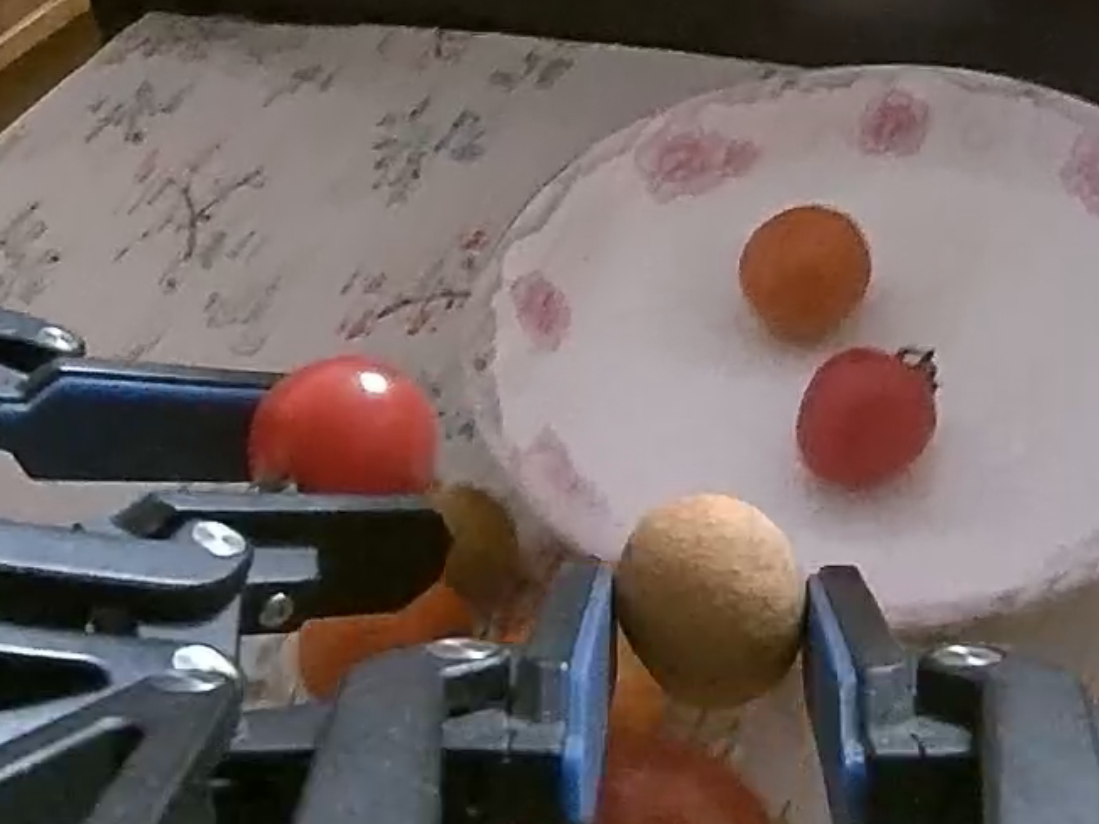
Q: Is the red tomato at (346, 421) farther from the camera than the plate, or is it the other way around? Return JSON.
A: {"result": "plate"}
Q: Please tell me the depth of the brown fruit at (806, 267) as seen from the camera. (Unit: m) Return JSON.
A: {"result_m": 0.299}
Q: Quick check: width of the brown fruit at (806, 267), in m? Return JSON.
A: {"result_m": 0.032}
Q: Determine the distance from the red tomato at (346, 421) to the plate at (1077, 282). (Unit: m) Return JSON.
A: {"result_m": 0.194}
